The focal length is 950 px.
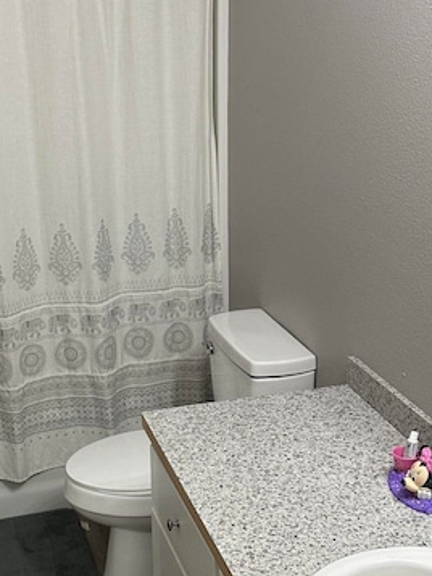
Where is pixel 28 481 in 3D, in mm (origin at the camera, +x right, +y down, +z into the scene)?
(-650, 672, 3219)

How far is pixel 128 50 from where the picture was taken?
2858 mm

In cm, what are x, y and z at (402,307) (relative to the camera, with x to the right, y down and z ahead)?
(40, 4, 209)

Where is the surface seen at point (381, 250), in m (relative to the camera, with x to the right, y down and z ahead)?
(0.36, -0.08, 2.15)

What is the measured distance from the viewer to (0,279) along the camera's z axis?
114 inches

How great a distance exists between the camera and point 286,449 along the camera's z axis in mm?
2070

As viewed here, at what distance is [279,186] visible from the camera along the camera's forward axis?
105 inches

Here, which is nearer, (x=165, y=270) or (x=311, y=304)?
(x=311, y=304)

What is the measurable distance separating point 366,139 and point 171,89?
0.93m

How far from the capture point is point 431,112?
6.29 ft

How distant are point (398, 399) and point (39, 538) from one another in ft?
4.98

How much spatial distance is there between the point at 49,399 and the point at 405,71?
1.66m

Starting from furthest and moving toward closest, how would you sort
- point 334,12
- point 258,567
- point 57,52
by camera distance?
point 57,52
point 334,12
point 258,567

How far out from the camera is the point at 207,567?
6.11ft

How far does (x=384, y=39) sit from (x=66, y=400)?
1634 mm

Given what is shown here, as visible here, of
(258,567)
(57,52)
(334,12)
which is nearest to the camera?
(258,567)

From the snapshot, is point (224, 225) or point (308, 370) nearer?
point (308, 370)

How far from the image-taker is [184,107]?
9.70 feet

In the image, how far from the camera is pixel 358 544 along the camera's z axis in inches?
68.1

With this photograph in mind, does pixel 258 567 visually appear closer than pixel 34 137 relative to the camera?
Yes

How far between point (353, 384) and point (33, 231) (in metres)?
1.14

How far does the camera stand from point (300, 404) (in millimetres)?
2286

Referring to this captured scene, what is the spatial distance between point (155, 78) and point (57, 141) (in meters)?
0.35
